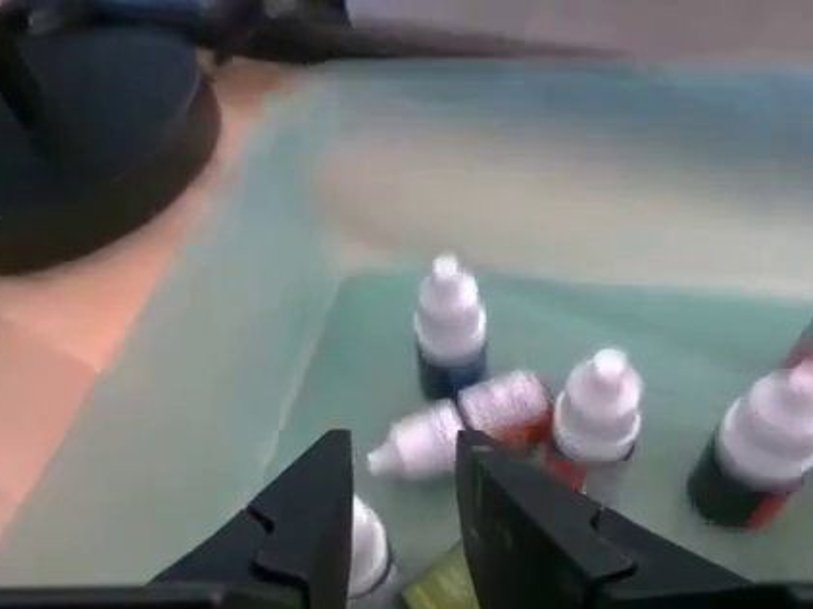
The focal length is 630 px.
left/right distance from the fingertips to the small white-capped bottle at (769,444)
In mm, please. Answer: 72 mm right.
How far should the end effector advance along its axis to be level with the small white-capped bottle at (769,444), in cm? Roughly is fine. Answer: Approx. 1 cm.
